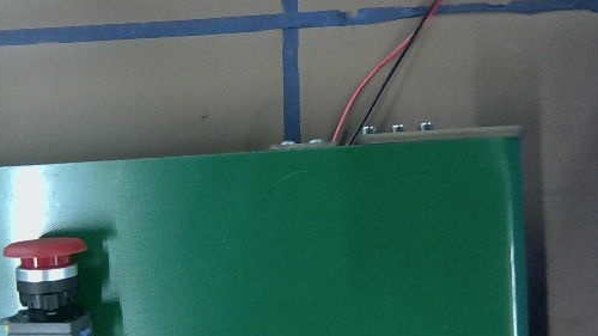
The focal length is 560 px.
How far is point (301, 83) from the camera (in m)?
0.348
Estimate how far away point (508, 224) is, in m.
0.275
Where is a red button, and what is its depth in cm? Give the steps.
Pixel: (46, 252)
Endpoints: (5, 256), (85, 250)
Size in the image = sqrt((85 - 5)^2 + (256 - 250)^2) = 80 px
True size ≈ 3.9 cm
Distance = focal length * true size / size in the image = 560 * 3.9 / 80 = 27.3 cm
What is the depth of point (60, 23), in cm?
36.0
